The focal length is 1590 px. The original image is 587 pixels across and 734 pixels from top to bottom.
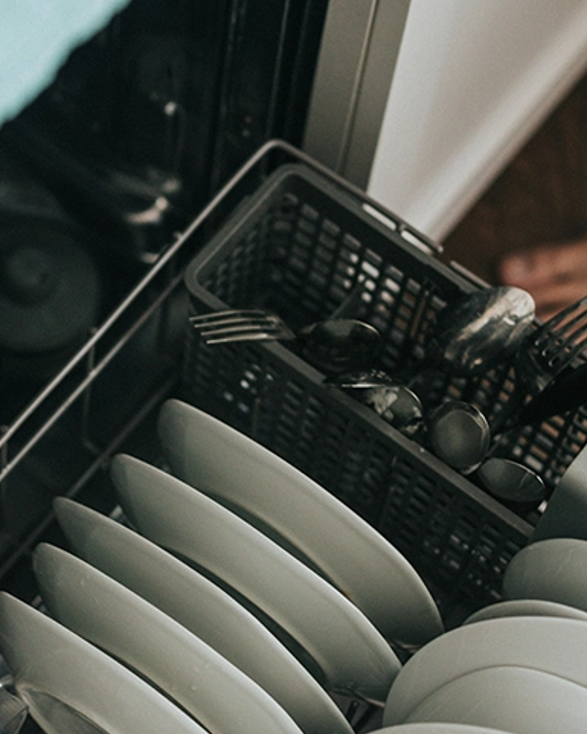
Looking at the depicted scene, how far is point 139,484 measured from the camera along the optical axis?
2.67ft

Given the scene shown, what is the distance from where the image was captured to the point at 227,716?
2.49 feet

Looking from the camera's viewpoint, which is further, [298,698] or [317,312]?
[317,312]

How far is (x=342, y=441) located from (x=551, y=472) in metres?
0.13

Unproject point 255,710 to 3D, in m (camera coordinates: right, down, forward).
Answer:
(-0.02, 0.16, 0.75)

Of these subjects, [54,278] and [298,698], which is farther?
[54,278]

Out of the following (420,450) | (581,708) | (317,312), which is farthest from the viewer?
(317,312)

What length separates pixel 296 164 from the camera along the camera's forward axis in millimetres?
943

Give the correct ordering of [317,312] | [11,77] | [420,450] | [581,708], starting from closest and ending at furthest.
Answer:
[11,77] < [581,708] < [420,450] < [317,312]

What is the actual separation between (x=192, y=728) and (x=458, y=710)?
0.12 m

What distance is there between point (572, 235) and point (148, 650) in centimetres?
78

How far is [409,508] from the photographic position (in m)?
0.89

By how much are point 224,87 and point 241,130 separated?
0.04 meters

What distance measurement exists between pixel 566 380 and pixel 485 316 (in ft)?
0.18

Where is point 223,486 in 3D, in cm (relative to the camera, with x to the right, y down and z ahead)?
(-4, 6, 84)

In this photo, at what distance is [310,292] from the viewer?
994 mm

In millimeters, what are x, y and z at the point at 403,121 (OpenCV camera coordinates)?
(71, -159, 1057)

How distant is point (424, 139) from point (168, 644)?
0.51 m

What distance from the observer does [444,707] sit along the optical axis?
29.4 inches

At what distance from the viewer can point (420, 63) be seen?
102cm

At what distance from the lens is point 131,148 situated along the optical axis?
1.14 m

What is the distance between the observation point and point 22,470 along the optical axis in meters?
1.02

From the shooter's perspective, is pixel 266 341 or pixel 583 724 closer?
pixel 583 724
